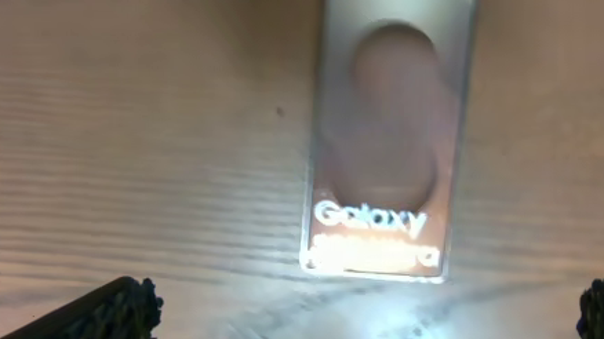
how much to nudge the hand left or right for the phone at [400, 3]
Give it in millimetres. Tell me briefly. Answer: Close to 16 mm to the right.
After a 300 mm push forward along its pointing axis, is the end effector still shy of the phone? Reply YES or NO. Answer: NO
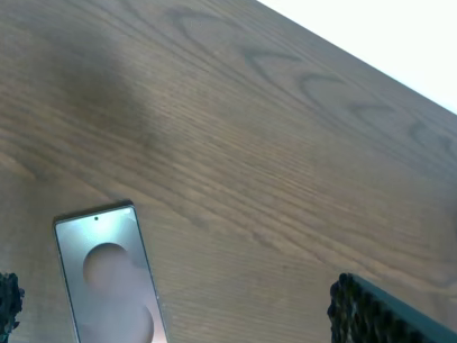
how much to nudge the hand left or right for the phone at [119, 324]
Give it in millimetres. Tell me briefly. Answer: Close to 49 mm to the left.
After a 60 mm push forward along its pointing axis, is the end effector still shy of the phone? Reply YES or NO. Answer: YES
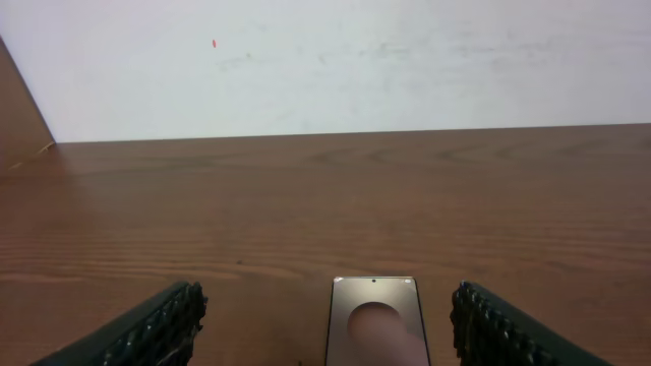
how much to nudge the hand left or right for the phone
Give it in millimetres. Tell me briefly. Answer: Close to 39 mm to the right.
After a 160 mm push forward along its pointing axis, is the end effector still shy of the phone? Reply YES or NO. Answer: NO
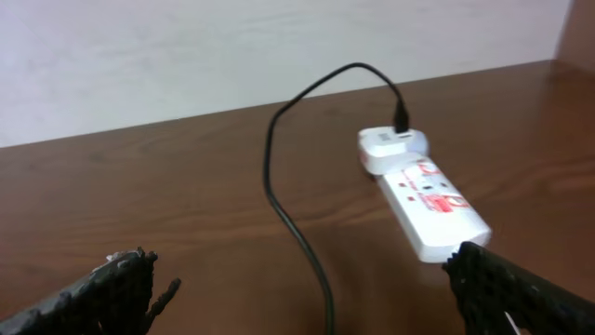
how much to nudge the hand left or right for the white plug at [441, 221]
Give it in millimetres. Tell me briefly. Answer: Close to 130 mm to the right.
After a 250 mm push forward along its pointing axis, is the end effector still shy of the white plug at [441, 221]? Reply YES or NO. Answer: NO
